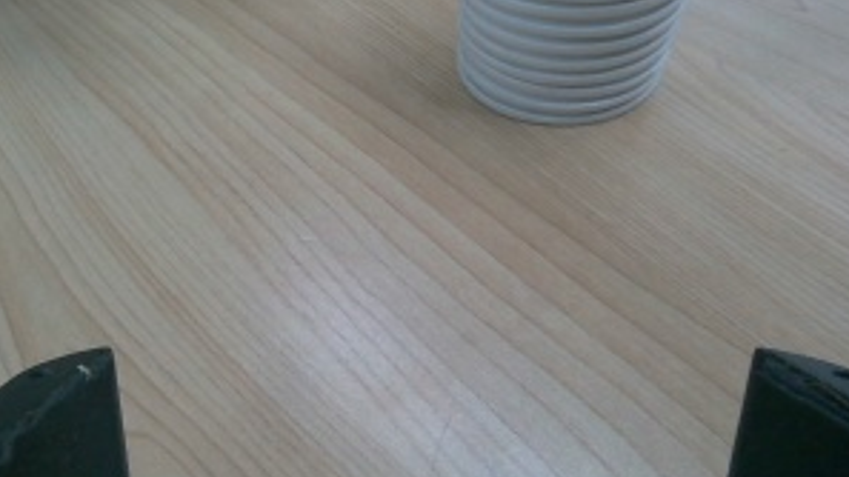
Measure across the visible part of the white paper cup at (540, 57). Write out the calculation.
Physical span ≈ 6.6 cm
Edges: (458, 57), (664, 57)
Span in pixels = 664 − 458 = 206 px
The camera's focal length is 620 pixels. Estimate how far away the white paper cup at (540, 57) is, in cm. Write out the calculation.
Distance from the camera = focal length × physical span / span in pixels = 620 × 6.6 / 206 = 19.9 cm
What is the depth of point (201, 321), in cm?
17.5
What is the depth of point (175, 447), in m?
0.154
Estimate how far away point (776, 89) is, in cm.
20.8
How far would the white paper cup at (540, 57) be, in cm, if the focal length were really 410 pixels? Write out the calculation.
Distance from the camera = focal length × physical span / span in pixels = 410 × 6.6 / 206 = 13.1 cm
